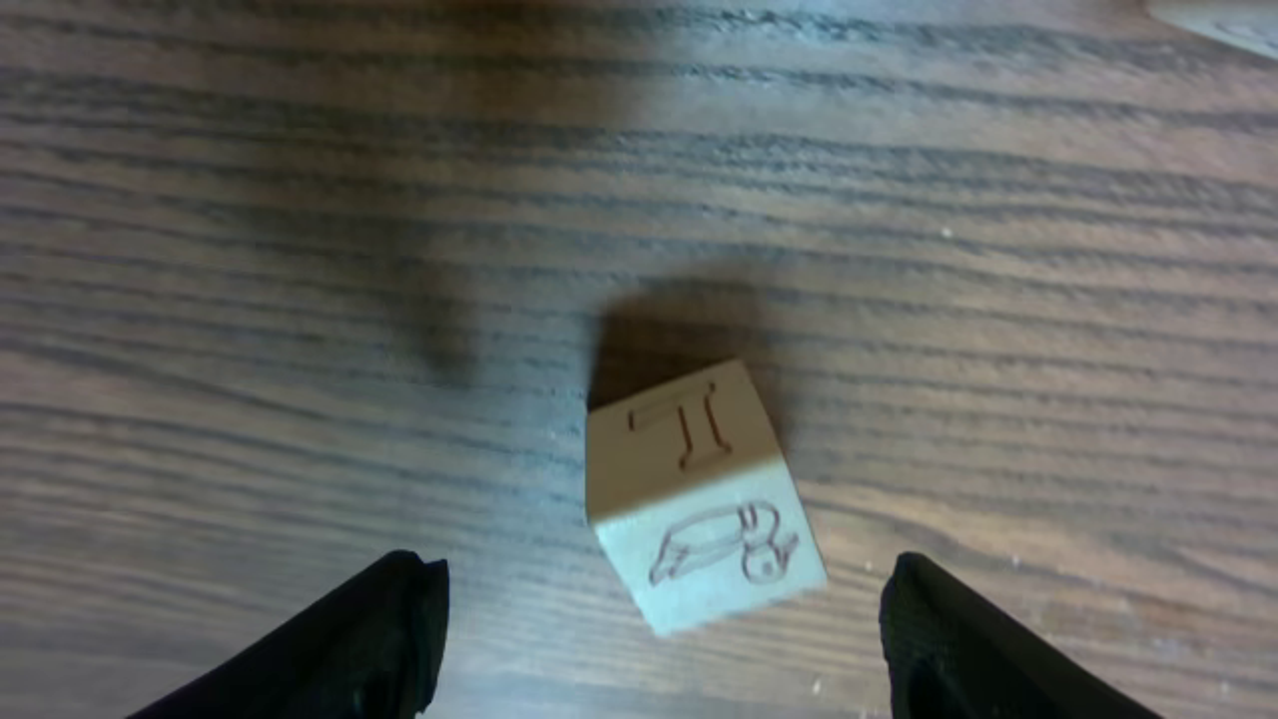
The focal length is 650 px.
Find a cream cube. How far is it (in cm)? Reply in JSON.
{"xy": [693, 510], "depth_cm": 9.8}
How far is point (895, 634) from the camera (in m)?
0.090
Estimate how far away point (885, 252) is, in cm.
11.2
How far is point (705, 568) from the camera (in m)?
0.104
